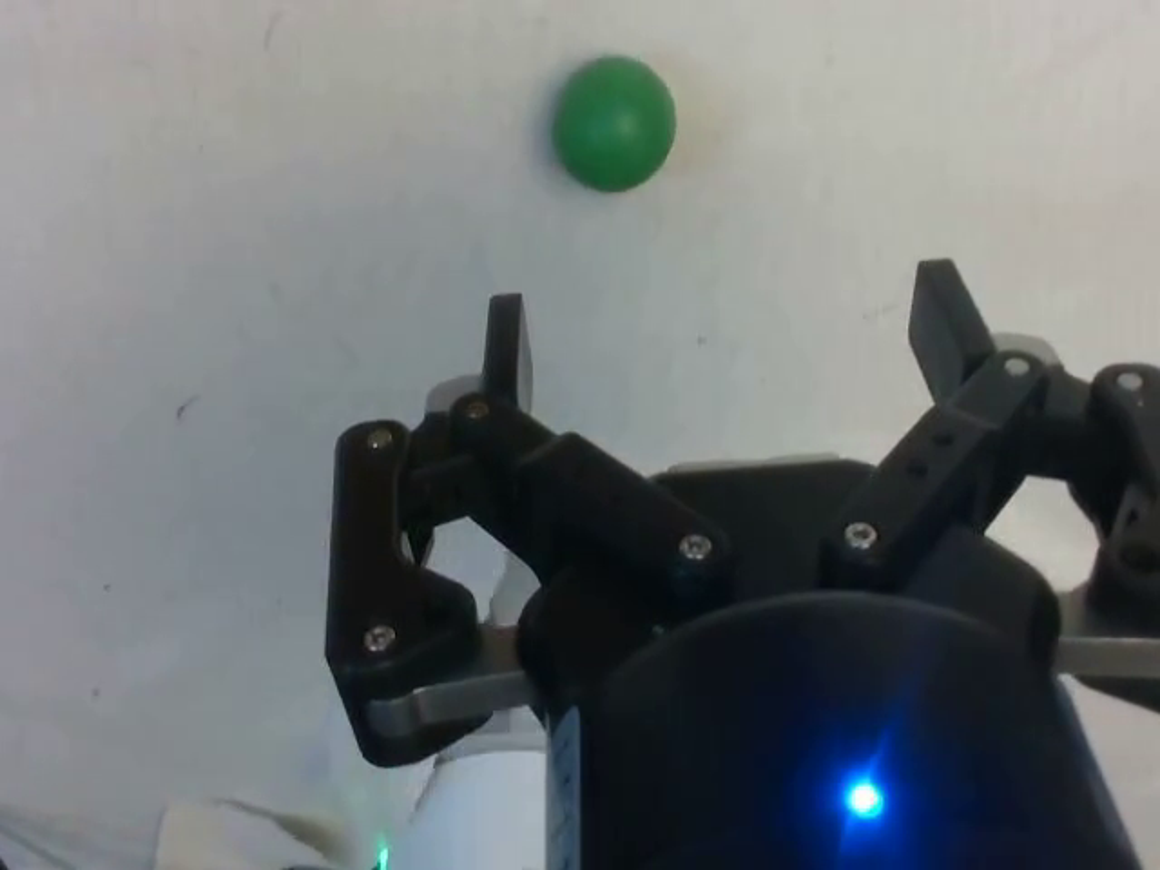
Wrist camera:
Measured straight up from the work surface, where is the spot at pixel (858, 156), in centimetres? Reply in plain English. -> Its height is 0 centimeters.
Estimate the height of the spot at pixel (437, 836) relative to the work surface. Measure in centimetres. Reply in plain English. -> It's 6 centimeters up.
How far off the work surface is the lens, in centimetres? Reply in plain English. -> It's 39 centimeters up.
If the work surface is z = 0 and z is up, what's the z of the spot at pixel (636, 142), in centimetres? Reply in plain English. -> It's 4 centimeters up.
